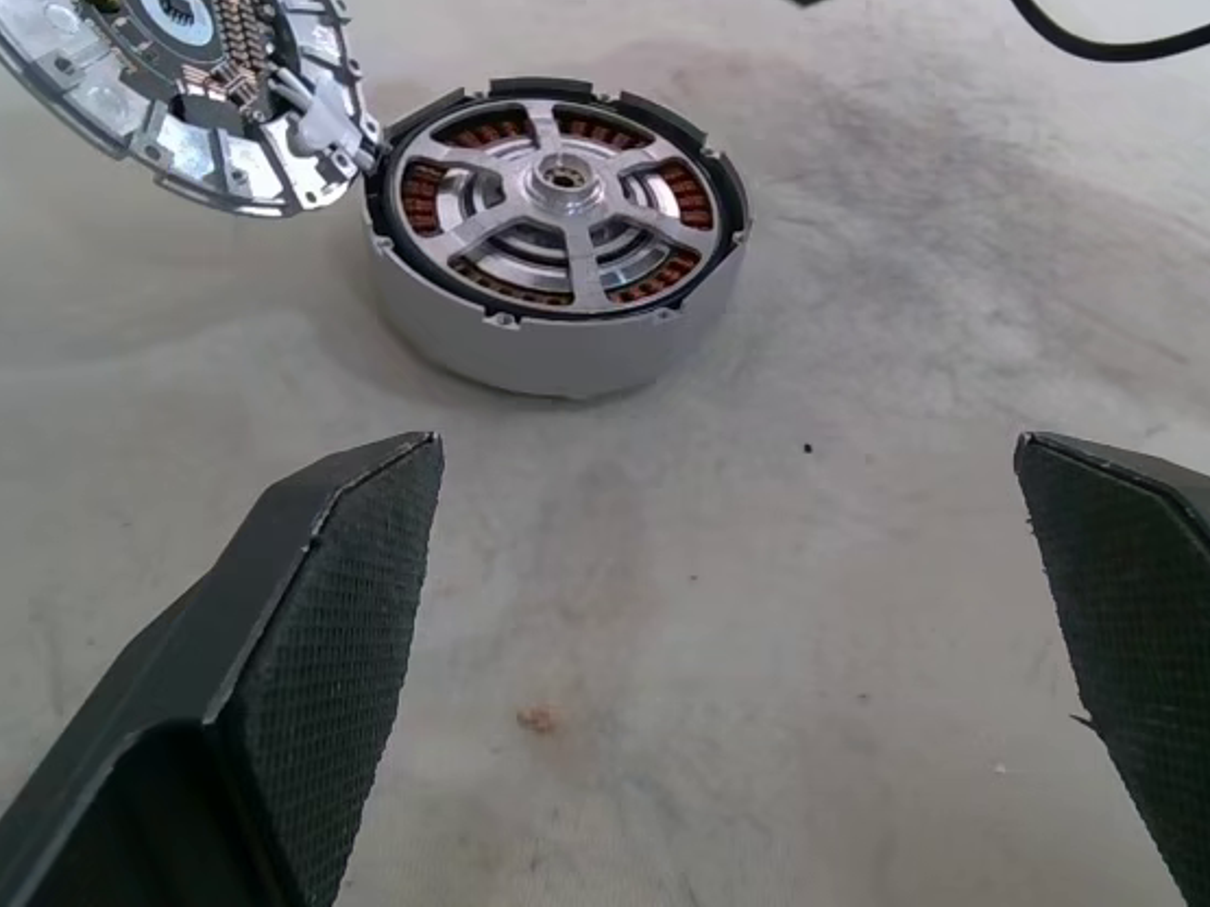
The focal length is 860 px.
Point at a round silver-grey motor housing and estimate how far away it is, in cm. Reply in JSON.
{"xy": [557, 225], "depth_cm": 21.7}
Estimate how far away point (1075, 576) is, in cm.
8.9
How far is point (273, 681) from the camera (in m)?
0.061
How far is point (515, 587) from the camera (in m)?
0.182
